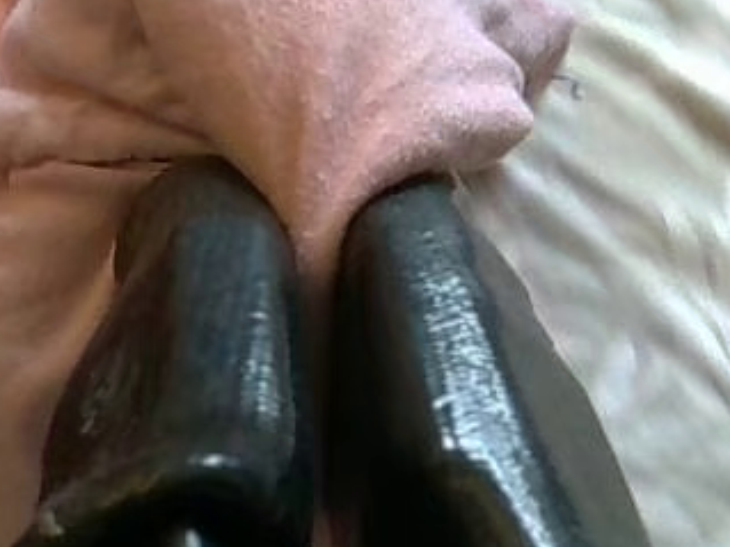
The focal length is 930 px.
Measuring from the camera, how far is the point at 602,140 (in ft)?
1.26

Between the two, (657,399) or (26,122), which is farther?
(657,399)

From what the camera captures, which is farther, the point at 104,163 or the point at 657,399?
the point at 657,399

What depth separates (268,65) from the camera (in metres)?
0.08

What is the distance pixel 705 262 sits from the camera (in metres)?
0.34

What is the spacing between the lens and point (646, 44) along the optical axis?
1.354ft

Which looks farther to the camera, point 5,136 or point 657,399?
point 657,399

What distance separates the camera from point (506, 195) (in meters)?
0.38

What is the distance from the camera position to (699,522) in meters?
0.29

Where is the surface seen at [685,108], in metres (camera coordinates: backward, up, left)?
(-0.388, 0.066, -0.128)

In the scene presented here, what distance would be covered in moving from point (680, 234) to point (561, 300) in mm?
53

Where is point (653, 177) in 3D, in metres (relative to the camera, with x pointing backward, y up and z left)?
(-0.371, 0.037, -0.111)

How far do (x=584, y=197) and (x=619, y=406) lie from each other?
0.304 feet

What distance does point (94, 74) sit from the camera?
0.297 feet

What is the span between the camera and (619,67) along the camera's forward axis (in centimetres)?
40.8

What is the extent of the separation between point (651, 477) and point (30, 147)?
9.81 inches

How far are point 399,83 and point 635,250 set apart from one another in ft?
0.95
